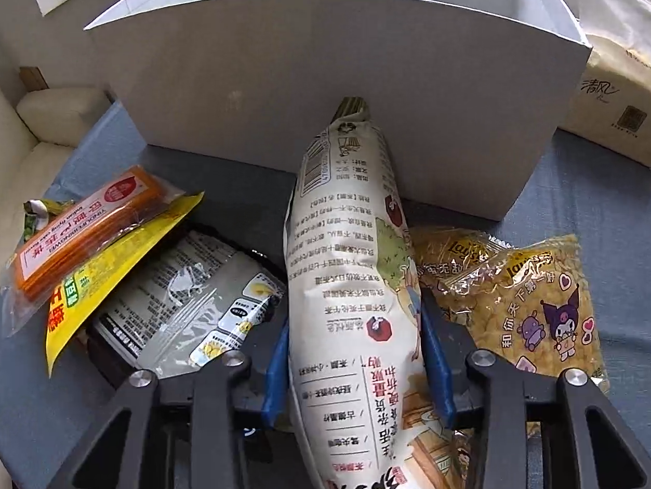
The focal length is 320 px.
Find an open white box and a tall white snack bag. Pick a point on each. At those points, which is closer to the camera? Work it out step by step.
Open white box: pixel (341, 75), depth ≈ 12.8 cm
Tall white snack bag: pixel (351, 272), depth ≈ 9.3 cm
Depths: 9.3 < 12.8
Closer to the camera: tall white snack bag
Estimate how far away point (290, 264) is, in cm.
10.4
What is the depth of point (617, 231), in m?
0.173
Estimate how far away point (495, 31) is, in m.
0.090
